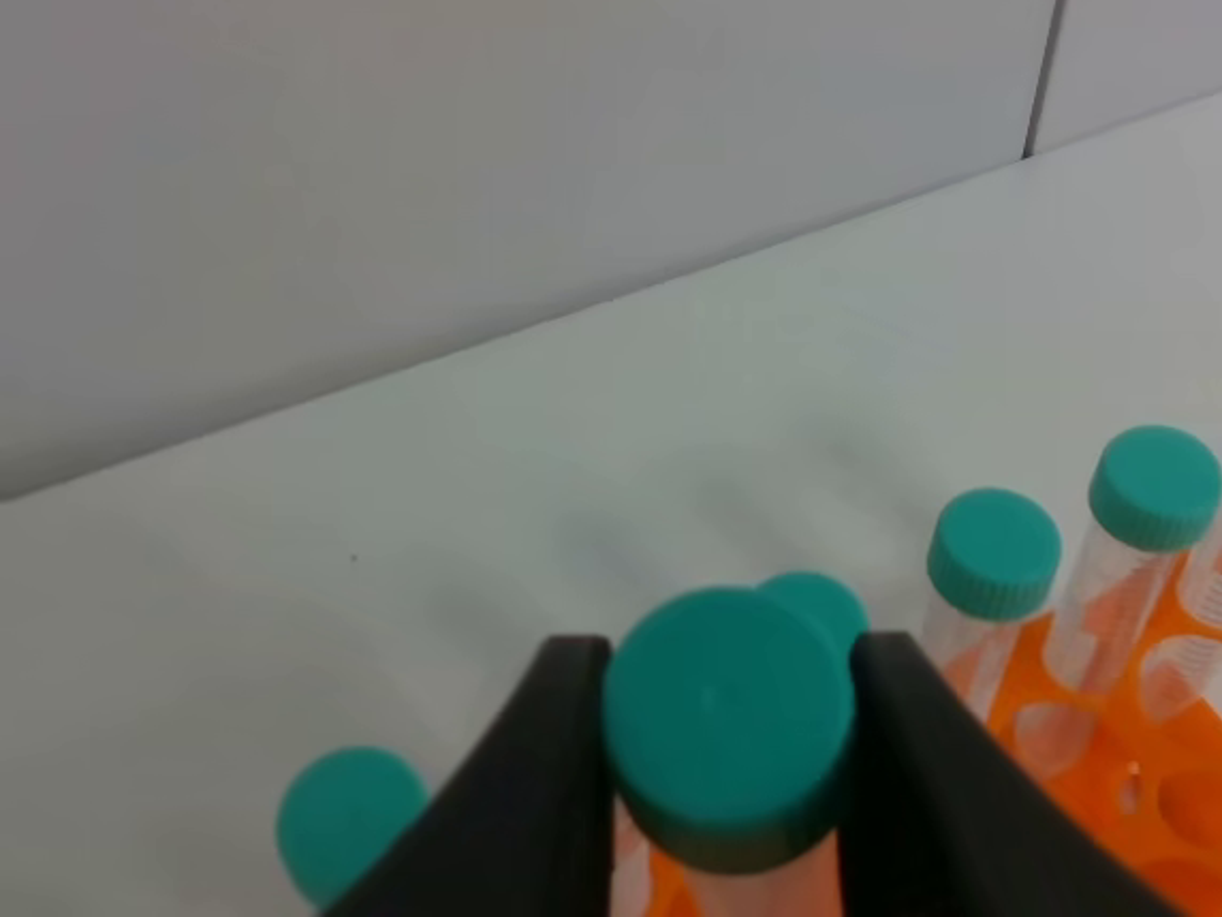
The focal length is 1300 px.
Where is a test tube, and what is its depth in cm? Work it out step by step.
Pixel: (727, 732)
Endpoints: (607, 752), (847, 752)
Size in pixels = 847 - 607 = 240 px
True size: about 1.8 cm
Distance from the camera = focal length * true size / size in pixels = 1300 * 1.8 / 240 = 9.8 cm
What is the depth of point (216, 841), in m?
0.256
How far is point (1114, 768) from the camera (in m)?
0.266
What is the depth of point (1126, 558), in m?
0.229
